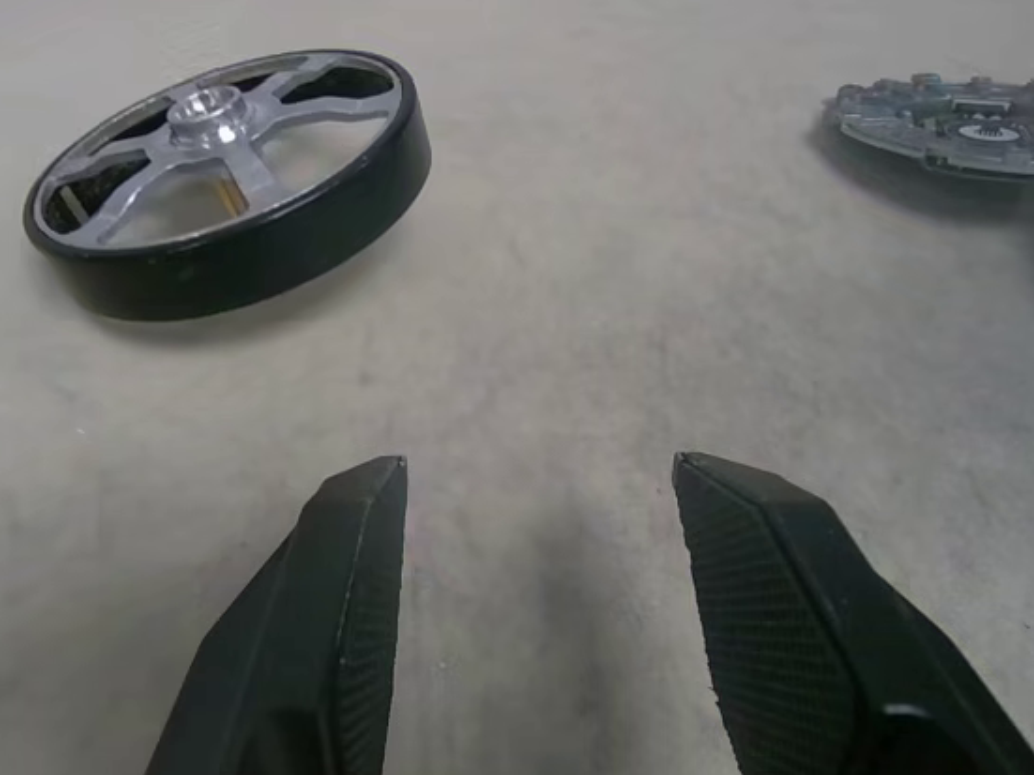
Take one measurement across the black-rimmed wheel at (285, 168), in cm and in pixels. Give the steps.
Physical size ~ 8.2 cm
Opposite edges: (41, 250), (422, 123)
Apparent size = sqrt((422 - 41)**2 + (250 - 123)**2) = 402 px
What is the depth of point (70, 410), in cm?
14.7
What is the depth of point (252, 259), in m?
0.14
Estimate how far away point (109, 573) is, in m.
0.12
